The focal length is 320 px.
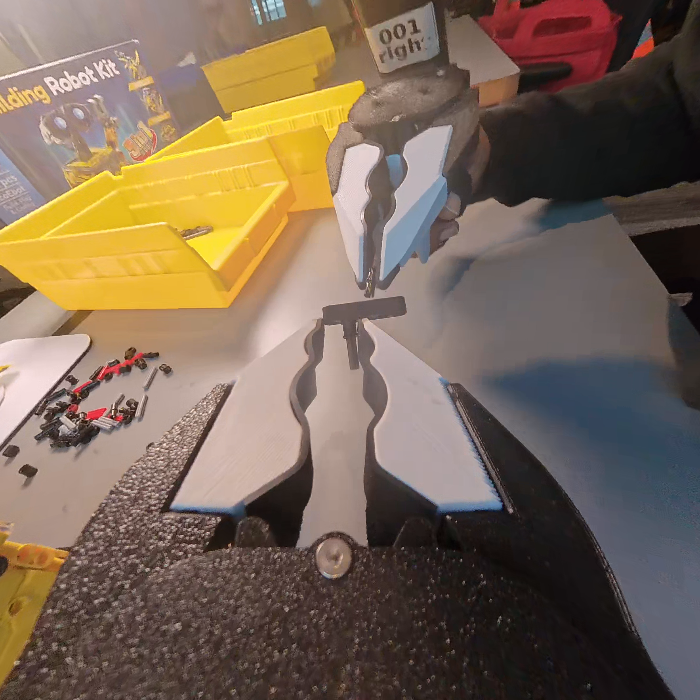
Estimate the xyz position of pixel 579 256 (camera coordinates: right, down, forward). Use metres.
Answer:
(0.194, -0.080, 0.278)

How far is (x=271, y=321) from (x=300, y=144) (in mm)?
236

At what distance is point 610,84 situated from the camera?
0.269 meters

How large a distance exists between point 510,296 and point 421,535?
0.248 m

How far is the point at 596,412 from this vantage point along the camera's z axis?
0.606 feet

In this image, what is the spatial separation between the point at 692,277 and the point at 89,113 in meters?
0.776

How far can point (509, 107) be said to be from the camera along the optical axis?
0.263m

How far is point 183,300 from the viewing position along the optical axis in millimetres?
343

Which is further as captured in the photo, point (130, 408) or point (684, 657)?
point (130, 408)

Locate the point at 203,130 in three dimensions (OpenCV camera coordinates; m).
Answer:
(-0.255, -0.376, 0.549)

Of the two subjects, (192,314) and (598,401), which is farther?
(192,314)

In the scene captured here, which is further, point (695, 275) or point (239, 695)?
point (695, 275)

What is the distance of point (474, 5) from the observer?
2.812 metres

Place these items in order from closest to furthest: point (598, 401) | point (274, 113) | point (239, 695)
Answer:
point (239, 695)
point (598, 401)
point (274, 113)

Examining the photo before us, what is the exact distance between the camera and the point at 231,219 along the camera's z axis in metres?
0.474

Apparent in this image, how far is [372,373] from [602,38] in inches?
40.26

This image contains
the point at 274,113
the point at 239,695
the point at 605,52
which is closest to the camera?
the point at 239,695

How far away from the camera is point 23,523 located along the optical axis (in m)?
0.213

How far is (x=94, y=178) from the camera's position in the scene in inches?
17.90

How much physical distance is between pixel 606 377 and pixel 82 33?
77.7 cm

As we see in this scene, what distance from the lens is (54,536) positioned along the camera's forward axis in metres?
0.201

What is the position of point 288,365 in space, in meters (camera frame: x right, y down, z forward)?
(-0.020, 0.005, 0.103)

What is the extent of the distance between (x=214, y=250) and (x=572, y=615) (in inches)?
19.02
